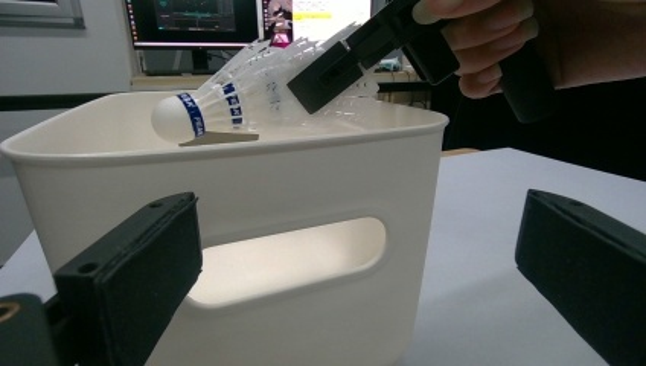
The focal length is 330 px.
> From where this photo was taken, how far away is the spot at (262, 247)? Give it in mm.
About 322mm.
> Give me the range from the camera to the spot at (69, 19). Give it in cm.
About 109.7cm.
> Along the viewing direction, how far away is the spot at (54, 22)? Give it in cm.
About 108.6cm.
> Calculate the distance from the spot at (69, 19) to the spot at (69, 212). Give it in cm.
About 137.7cm.
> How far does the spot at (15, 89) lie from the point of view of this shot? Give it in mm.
About 1101mm.
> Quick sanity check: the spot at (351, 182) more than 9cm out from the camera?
Yes.
